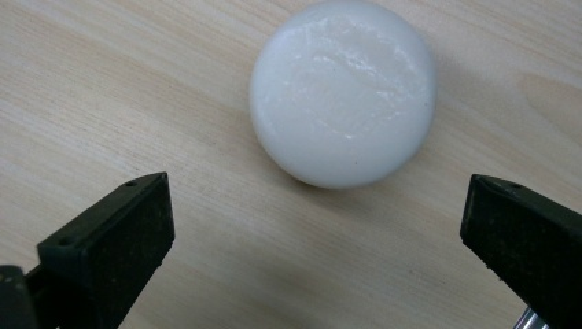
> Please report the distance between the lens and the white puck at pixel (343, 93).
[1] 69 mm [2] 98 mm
2
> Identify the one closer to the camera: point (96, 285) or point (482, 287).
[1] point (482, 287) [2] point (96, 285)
2
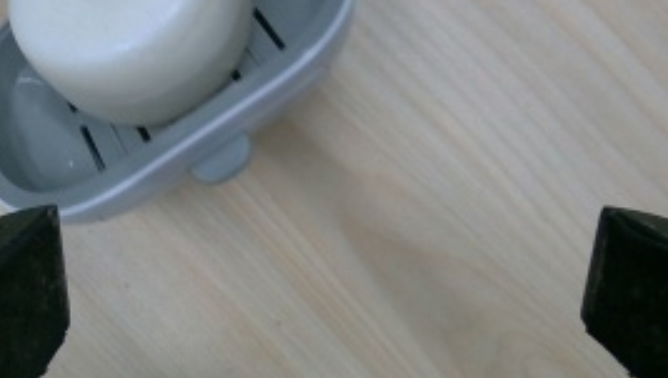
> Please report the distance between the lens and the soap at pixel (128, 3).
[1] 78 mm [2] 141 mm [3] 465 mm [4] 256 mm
2
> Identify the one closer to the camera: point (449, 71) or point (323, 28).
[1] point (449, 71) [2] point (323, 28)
2
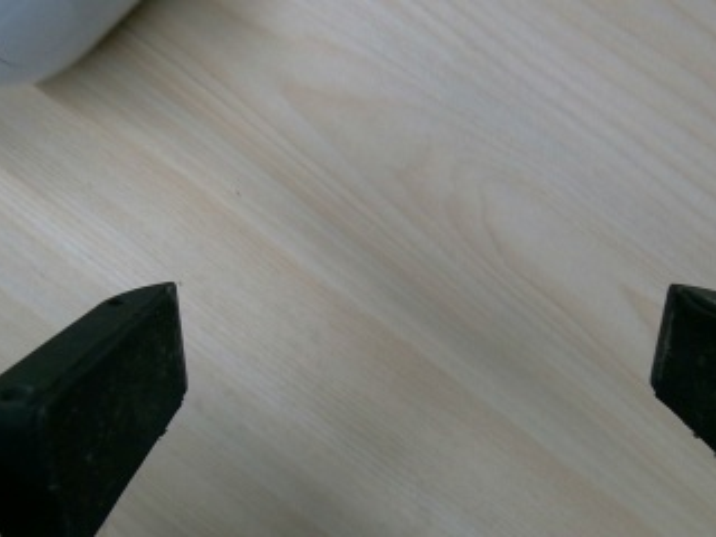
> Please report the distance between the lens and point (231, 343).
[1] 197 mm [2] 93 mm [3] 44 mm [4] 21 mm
1
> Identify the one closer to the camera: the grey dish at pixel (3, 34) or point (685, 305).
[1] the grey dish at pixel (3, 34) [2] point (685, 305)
2
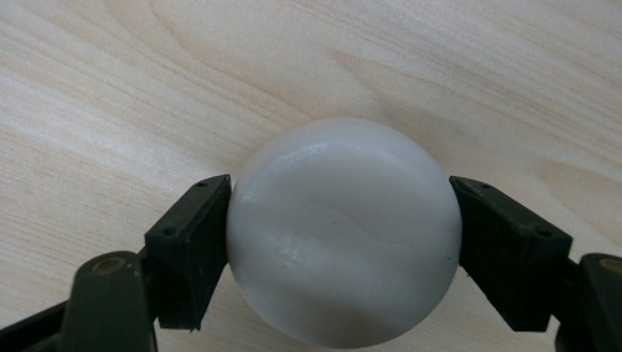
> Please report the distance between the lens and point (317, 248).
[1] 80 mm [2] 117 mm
1
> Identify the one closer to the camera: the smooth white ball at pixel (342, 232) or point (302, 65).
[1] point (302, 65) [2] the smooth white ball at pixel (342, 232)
2
